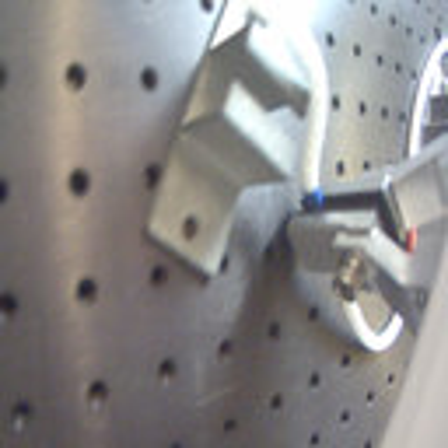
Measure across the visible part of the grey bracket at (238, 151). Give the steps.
Physical size ≈ 3.8 cm
Opposite edges: (178, 129), (293, 172)
Size in pixels = √((293 − 178)² + (172 − 129)²) = 123 px
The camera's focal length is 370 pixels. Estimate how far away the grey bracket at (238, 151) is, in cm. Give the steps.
Depth = focal length × physical size ÷ size in pixels = 370 × 3.8 ÷ 123 = 11.4 cm
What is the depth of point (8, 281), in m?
0.088
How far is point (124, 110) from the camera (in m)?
0.108
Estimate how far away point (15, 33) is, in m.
0.087
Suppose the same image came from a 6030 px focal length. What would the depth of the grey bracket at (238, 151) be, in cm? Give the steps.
Depth = focal length × physical size ÷ size in pixels = 6030 × 3.8 ÷ 123 = 186.3 cm
